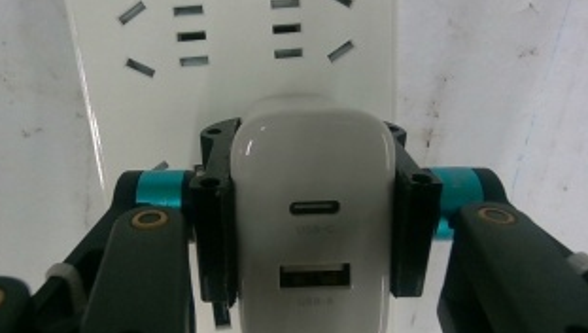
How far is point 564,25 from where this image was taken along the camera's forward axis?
0.15m

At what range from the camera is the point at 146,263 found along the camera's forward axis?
2.38 inches

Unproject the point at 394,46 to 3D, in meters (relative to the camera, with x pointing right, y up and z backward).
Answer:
(0.027, 0.033, -0.115)

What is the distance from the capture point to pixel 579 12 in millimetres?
152

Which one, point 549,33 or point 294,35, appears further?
point 549,33

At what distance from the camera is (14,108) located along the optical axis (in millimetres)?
131

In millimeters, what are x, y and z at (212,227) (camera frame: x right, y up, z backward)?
(-16, -12, -81)

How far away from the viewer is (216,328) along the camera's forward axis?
129 mm

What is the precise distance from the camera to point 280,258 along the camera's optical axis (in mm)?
86

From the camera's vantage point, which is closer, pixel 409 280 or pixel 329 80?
pixel 409 280

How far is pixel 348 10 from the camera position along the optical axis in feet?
0.36

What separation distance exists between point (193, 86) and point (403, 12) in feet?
0.26

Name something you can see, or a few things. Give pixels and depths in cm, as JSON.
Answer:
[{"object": "white charger", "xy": [312, 239], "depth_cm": 8.5}]

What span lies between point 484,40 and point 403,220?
97mm

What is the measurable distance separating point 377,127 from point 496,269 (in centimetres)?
3.5

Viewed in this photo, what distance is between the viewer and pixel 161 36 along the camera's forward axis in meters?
0.11

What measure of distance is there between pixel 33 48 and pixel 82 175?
44 millimetres
